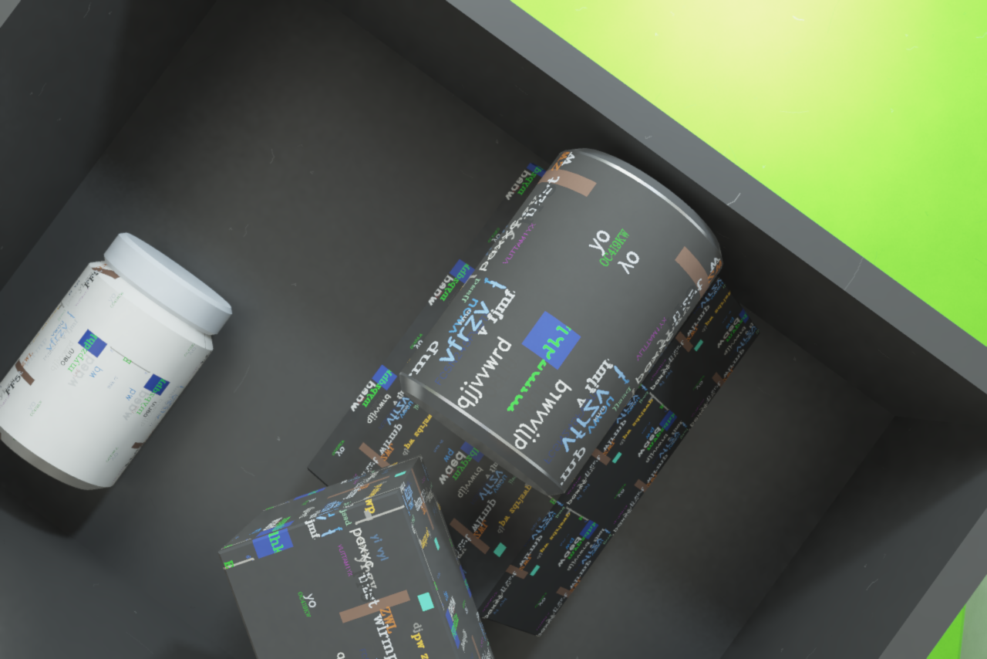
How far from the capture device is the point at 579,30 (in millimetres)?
638

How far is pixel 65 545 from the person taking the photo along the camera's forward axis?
2.002 ft

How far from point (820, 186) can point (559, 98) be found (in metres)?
0.198

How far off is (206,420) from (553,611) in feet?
0.613

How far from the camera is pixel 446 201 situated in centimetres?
63.2

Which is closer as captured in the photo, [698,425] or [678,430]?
[678,430]

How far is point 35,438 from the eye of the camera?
0.563m

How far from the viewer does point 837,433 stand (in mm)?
629

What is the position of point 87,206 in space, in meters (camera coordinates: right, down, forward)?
(-0.191, -0.058, 0.632)

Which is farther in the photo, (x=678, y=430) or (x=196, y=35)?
(x=196, y=35)

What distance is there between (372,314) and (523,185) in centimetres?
10.6

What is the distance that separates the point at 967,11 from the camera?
0.639 meters

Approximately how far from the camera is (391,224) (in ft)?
2.072

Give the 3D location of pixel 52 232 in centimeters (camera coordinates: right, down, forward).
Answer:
(-20.7, -4.6, 63.1)

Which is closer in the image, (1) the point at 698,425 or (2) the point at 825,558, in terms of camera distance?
(2) the point at 825,558

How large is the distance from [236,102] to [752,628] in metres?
0.342

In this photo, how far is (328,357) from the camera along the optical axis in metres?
0.630

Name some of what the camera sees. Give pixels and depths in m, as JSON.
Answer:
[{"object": "can", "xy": [564, 317], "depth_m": 0.459}]
